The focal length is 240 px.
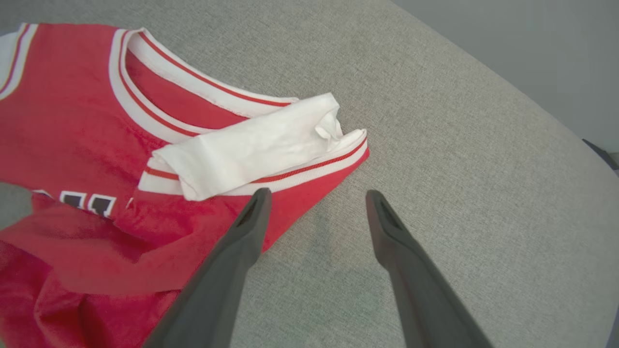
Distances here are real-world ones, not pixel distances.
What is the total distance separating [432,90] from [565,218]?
0.614 feet

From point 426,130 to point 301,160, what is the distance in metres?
0.123

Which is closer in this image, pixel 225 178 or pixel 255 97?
pixel 225 178

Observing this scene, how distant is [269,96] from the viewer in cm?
19.4

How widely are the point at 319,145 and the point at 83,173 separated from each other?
0.151 m

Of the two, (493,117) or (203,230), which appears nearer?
(203,230)

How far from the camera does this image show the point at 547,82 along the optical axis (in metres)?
0.394

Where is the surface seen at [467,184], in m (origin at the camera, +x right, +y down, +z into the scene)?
(0.143, 0.011, 0.212)

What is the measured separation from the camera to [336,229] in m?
0.188

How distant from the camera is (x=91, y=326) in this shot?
0.461ft

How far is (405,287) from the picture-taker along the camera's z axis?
0.066 m

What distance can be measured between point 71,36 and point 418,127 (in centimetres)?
29.3

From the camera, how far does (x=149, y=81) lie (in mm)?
180

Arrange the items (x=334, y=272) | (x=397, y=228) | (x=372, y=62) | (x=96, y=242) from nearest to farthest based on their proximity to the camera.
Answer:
1. (x=397, y=228)
2. (x=96, y=242)
3. (x=334, y=272)
4. (x=372, y=62)

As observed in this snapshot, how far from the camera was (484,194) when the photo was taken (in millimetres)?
214

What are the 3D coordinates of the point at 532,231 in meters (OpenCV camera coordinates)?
(0.211, 0.056, 0.217)

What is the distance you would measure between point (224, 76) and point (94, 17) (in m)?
0.117

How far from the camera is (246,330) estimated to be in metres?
0.174

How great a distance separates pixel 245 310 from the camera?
174 millimetres

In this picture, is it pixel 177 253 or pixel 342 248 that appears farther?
pixel 342 248

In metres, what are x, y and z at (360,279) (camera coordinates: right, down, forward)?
(0.040, 0.084, 0.186)

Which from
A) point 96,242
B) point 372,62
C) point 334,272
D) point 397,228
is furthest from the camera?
point 372,62
